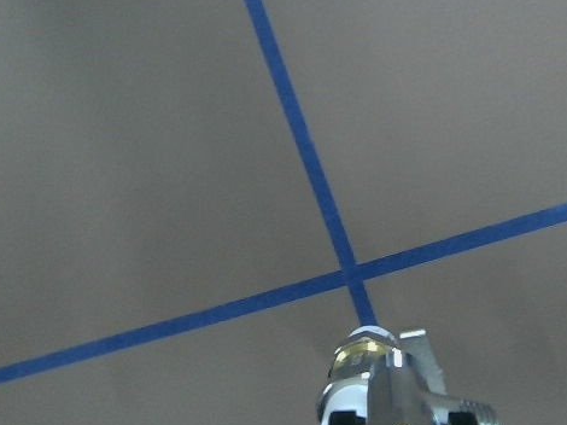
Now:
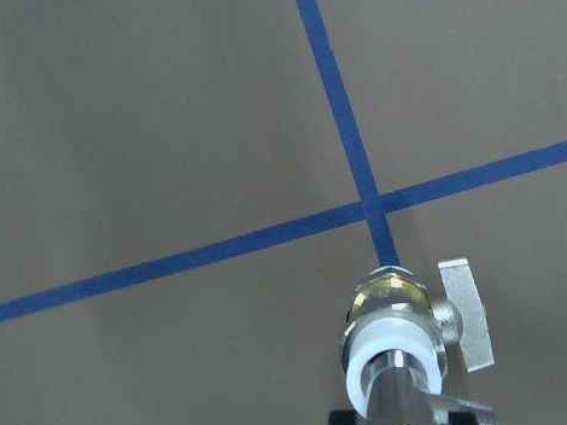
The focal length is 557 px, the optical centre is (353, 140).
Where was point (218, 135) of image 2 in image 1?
[219, 214]
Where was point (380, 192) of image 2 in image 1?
[358, 262]
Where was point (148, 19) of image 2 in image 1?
[157, 115]
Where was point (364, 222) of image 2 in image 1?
[345, 288]
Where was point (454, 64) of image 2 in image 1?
[418, 151]
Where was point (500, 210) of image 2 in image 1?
[462, 278]
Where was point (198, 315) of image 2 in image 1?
[205, 368]
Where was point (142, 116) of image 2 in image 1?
[154, 197]
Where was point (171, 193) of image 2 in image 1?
[180, 263]
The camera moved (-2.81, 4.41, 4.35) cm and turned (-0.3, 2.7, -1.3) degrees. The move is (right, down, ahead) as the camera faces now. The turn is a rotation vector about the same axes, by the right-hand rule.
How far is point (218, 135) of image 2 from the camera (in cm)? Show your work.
Match in image 1: (219, 214)
Lens distortion: small
Corrected for the turn = (219, 214) rotated by (0.3, -2.7, 1.3) degrees = (189, 209)
Shift in y = 209 - 135 = 74 px
Pixels from centre = 209 - 140 = 69 px
Depth = (focal length * move down - pixels from centre * move ahead) / shift = (557 * 4.41 - 69 * 4.35) / 74 = (2456.37 - 300.15) / 74 = 2156.22 / 74 = 29.1 cm
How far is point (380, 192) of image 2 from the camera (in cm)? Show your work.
Match in image 1: (358, 262)
Lens distortion: small
Corrected for the turn = (358, 262) rotated by (0.3, -2.7, 1.3) degrees = (329, 259)
Shift in y = 259 - 192 = 67 px
Pixels from centre = 259 - 140 = 119 px
Depth = (focal length * move down - pixels from centre * move ahead) / shift = (557 * 4.41 - 119 * 4.35) / 67 = (2456.37 - 517.65) / 67 = 1938.72 / 67 = 28.9 cm
